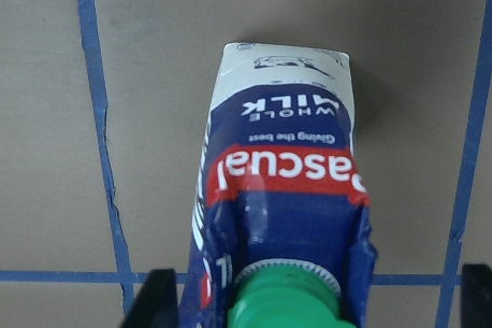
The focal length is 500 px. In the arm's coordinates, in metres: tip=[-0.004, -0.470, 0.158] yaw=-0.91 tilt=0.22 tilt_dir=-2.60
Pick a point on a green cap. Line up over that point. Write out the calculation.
Green cap: at (285, 312)
Going straight down, the gripper lands at: (316, 280)
Gap right in the picture ≈ -0.009 m
Gap up in the picture ≈ 0.012 m, after correcting for the viewing angle (in raw pixels, the point is below the landing spot)
Picture right, in the arm's axes = (cos(yaw), sin(yaw)) = (cos(-0.91), sin(-0.91)) = (0.614, -0.790)
Picture up, in the arm's axes = (-sin(yaw), cos(yaw)) = (0.790, 0.614)
Move = gap right × picture right + gap up × picture up = -0.009 × (0.614, -0.790) + 0.012 × (0.790, 0.614) = (0.004, 0.014) m
New position = tip + move = (-0.004, -0.470) + (0.004, 0.014) = (0.000, -0.456) m
Distance to move = √(0.004² + 0.014²) = 0.015 m
Lined up to begin with (within 0.02 m)? 0.015 < 0.02, so yes
